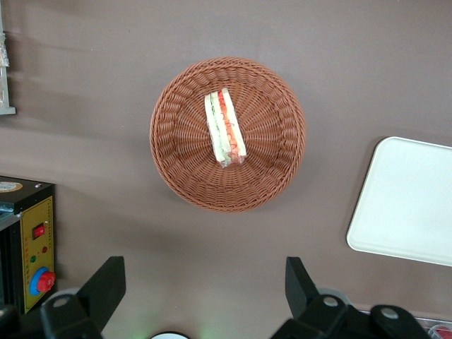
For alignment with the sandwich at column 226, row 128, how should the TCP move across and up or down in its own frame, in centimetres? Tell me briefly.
The gripper should go 1.1 cm right and 7.7 cm up.
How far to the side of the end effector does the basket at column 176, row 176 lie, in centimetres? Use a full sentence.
Taken left-right from the claw, the basket at column 176, row 176 is located 8.8 cm left.
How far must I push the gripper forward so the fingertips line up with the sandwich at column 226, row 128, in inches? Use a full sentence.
The approach-axis offset between the TCP and the sandwich at column 226, row 128 is 12.7 in.
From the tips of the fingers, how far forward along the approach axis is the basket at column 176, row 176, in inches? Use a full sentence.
Measured along the approach axis, the fingertips are short of the basket at column 176, row 176 by 15.4 in.
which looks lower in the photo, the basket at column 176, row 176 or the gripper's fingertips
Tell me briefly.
The gripper's fingertips are lower in the photo.
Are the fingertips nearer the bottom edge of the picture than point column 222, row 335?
No.
